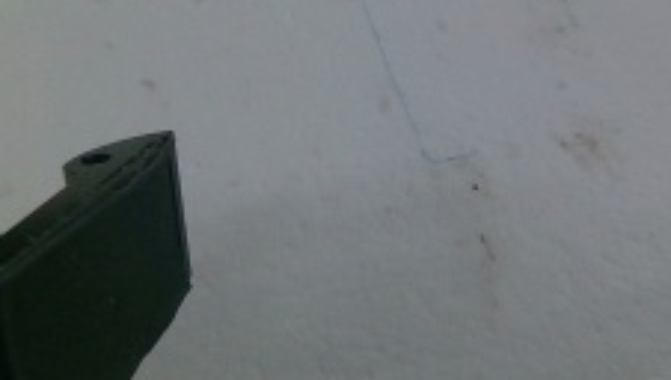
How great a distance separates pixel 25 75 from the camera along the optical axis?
16.8 centimetres

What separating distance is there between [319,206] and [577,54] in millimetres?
89

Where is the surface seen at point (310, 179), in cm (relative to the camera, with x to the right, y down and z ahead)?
(-0.6, -0.3, 15.7)

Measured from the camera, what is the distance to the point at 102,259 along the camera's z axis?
75mm

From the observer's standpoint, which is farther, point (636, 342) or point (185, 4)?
point (185, 4)

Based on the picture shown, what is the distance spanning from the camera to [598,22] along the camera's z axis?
0.18 m

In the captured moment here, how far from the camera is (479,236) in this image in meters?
0.15

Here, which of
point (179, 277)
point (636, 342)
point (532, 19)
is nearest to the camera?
point (179, 277)

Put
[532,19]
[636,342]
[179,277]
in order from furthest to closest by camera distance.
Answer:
[532,19], [636,342], [179,277]

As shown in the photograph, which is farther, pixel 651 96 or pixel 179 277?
pixel 651 96

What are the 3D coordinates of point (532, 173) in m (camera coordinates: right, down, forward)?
(0.050, -0.004, 0.160)

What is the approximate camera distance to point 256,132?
163mm

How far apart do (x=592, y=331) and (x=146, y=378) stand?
3.69 inches

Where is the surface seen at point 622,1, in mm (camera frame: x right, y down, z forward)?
(91, -60, 190)

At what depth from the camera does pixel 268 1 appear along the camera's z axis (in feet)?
0.60

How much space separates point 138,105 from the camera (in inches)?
6.52

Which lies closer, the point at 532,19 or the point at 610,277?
the point at 610,277

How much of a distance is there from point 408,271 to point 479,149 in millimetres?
38

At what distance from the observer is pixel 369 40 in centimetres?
17.8

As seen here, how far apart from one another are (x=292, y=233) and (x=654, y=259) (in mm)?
87

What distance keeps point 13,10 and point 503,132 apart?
133 mm

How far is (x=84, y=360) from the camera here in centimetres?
7.2

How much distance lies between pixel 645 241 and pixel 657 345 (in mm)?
25
